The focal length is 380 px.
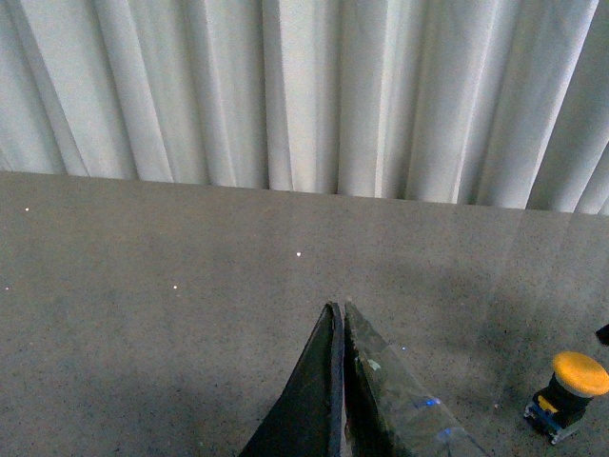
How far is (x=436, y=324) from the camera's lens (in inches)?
16.97

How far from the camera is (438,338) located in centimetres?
41.2

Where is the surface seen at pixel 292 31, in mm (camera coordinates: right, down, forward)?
(-17, -292, 545)

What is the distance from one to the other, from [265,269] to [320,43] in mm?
351

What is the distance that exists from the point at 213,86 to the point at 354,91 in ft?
0.741

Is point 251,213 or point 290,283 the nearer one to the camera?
point 290,283

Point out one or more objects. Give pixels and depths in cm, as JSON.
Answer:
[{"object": "white curtain", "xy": [285, 86], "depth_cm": 58.4}]

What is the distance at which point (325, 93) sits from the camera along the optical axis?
0.622m

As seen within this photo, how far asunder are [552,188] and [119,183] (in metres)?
0.820

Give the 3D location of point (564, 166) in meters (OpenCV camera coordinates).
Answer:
(0.434, -0.113, 0.627)

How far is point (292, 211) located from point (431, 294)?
290 millimetres

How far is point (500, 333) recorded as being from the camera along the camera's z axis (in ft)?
1.372

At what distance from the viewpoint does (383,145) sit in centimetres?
64.6

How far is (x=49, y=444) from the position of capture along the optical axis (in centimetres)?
31.5

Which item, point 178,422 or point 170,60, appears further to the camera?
point 170,60

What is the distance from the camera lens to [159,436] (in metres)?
0.320

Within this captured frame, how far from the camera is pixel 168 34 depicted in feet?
1.958

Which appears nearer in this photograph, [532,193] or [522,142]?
[522,142]
